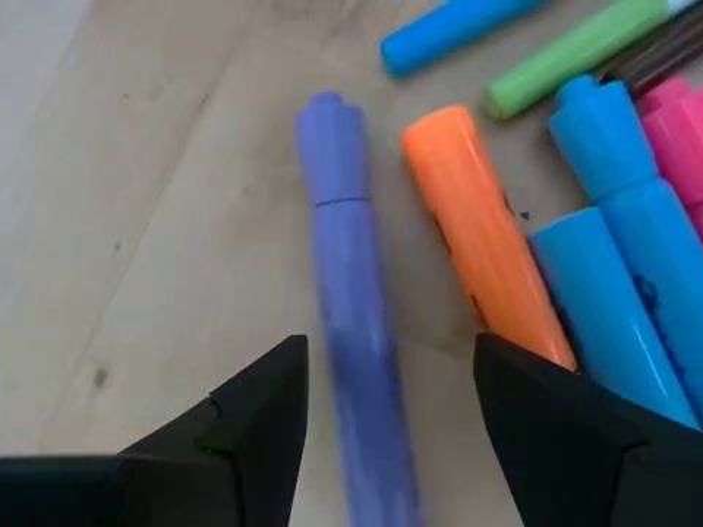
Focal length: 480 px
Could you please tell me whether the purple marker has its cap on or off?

The purple marker has its cap on.

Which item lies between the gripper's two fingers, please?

The purple marker

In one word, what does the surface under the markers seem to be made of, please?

Wood

Depth check: which is nearer the camera, the point at 343,109 or the point at 626,480?

The point at 626,480.

